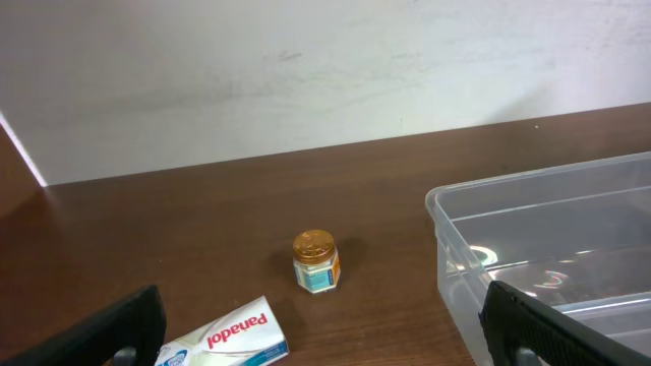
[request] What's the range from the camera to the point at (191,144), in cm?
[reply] around 63.4 cm
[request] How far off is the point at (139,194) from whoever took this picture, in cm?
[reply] around 57.4 cm
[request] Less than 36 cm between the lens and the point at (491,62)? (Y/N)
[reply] N
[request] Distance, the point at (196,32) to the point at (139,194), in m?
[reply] around 0.294 m
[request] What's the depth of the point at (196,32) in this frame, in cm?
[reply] around 54.3 cm
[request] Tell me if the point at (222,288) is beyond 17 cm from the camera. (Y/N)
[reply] Y
